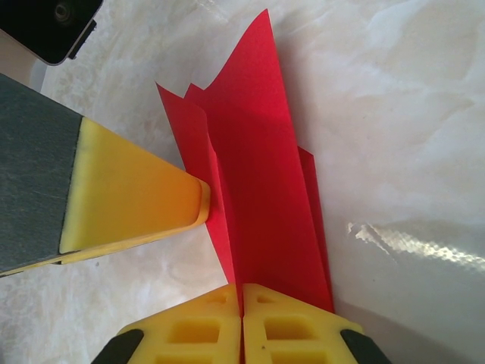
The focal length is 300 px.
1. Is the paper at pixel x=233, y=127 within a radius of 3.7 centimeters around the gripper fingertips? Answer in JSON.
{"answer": false}
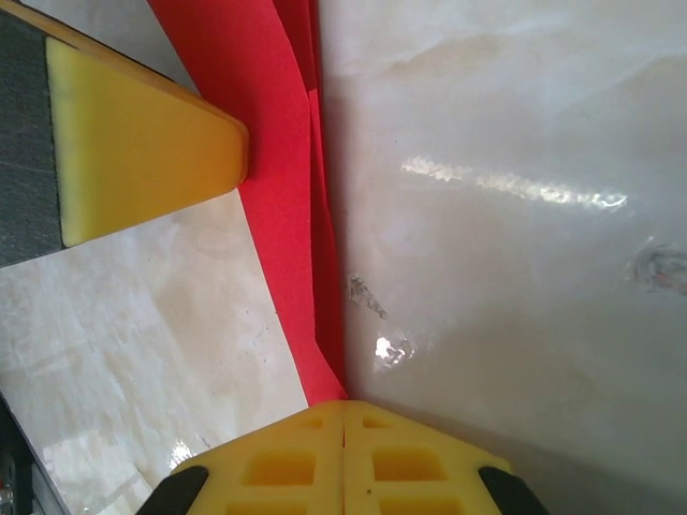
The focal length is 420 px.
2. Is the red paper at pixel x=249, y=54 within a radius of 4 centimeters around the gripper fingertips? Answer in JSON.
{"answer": false}
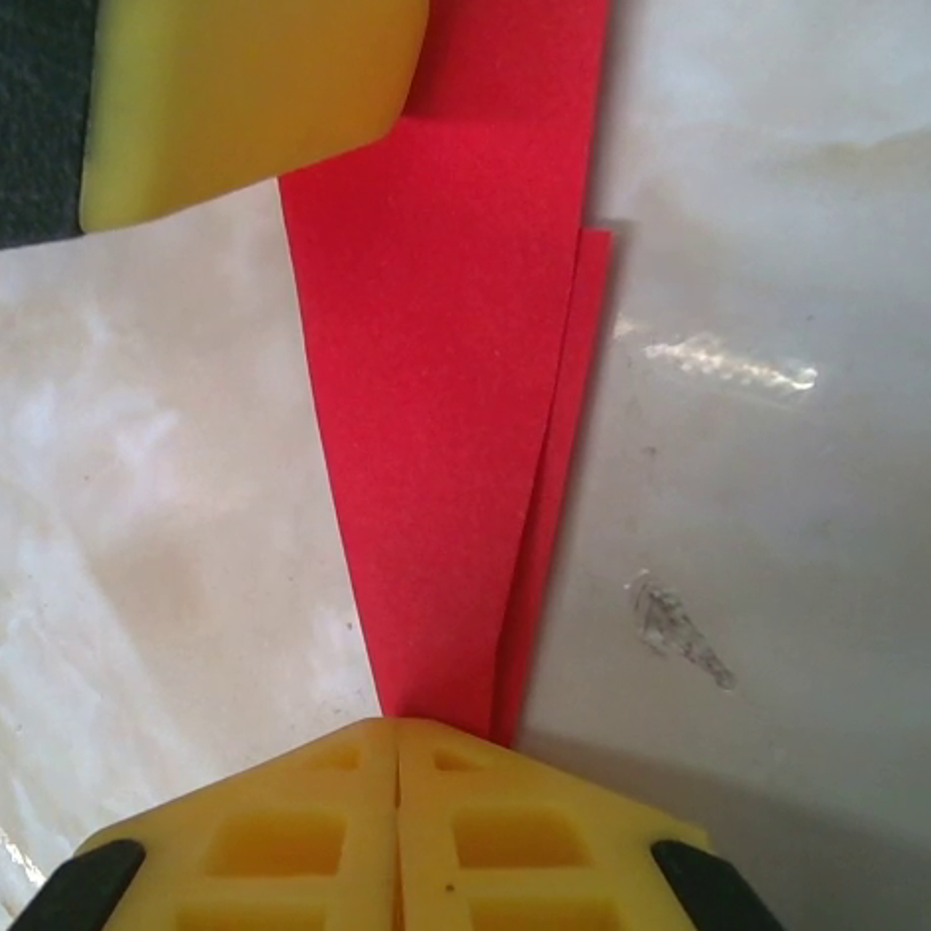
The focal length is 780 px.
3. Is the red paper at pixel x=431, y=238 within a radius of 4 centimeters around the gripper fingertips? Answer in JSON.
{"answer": false}
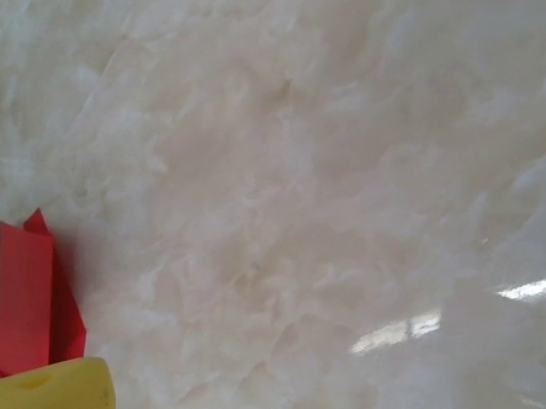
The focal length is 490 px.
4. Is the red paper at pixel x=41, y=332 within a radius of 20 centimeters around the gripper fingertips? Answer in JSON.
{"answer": false}
